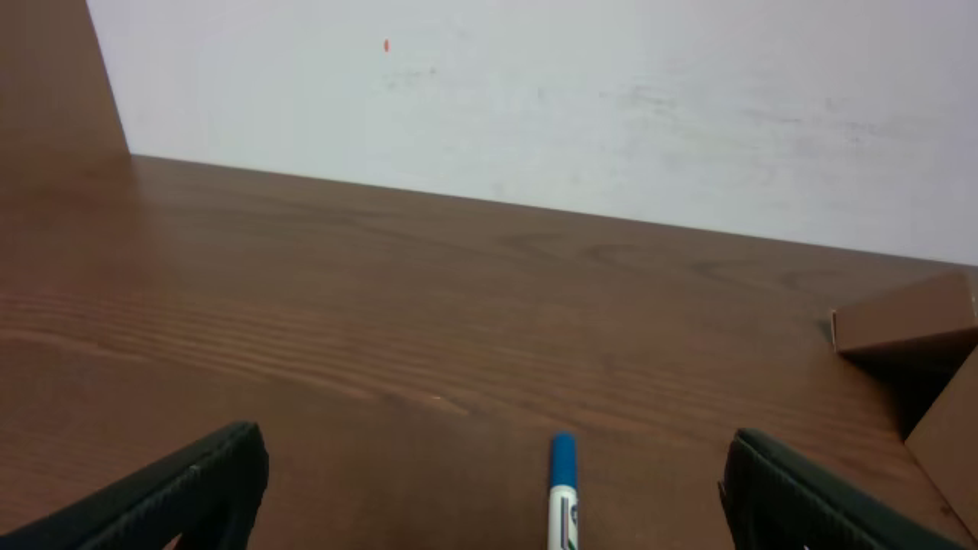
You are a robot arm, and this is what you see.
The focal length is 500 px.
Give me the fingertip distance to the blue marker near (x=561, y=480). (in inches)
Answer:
7.6
